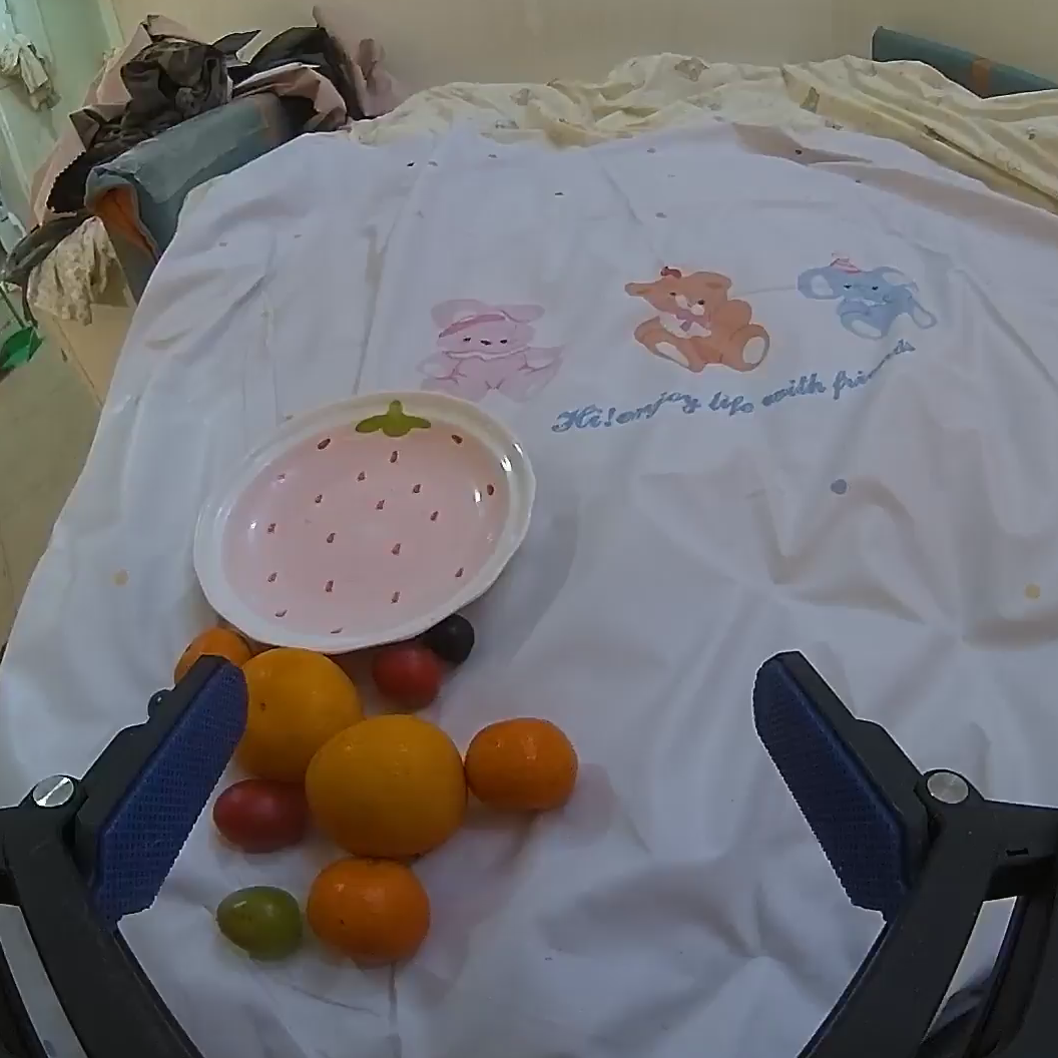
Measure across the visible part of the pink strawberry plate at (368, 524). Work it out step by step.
Real span ≈ 19.4 cm
Opposite edges: (198, 577), (532, 468)
Span in the image = √((532 − 198)² + (577 − 468)²) = 351 px
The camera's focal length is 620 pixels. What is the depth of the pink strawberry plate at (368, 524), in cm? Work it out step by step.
Depth = focal length × real span / span in the image = 620 × 19.4 / 351 = 34.3 cm
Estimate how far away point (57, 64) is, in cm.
194.9
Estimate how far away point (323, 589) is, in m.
0.325
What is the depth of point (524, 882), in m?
0.187
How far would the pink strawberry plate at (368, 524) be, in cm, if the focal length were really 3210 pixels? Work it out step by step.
Depth = focal length × real span / span in the image = 3210 × 19.4 / 351 = 177.4 cm
